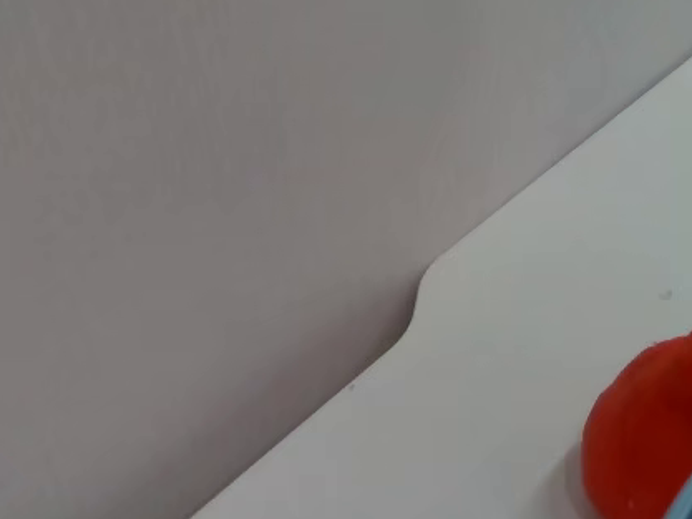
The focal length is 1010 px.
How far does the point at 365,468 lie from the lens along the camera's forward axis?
1.246 feet

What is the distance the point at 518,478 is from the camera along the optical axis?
0.365m

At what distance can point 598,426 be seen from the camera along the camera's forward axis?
0.333 metres

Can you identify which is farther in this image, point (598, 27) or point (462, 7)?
point (598, 27)

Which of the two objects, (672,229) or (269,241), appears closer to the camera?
(269,241)

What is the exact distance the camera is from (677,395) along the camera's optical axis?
11.94 inches

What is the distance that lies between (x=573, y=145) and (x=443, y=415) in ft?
0.689

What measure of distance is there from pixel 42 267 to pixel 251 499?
4.72 inches

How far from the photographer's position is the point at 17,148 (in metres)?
0.302

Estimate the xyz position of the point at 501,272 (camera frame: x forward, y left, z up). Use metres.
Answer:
(0.465, -0.072, -0.006)

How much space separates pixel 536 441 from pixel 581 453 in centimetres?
3.5

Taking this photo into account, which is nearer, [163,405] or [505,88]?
[163,405]

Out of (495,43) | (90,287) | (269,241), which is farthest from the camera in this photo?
(495,43)

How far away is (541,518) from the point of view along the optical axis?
349mm

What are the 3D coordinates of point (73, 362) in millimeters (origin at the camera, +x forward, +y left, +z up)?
(341, 92, -35)

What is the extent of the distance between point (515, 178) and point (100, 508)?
0.854 feet

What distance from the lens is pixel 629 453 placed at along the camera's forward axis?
1.032ft

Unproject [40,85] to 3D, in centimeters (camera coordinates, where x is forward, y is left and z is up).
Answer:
(30.1, 9.1, 5.2)

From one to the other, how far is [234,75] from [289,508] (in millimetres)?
157

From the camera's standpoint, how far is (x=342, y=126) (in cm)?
40.4

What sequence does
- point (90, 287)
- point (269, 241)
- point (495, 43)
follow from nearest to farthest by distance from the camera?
1. point (90, 287)
2. point (269, 241)
3. point (495, 43)

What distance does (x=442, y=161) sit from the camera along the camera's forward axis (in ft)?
1.514

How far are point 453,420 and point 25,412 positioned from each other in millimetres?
159
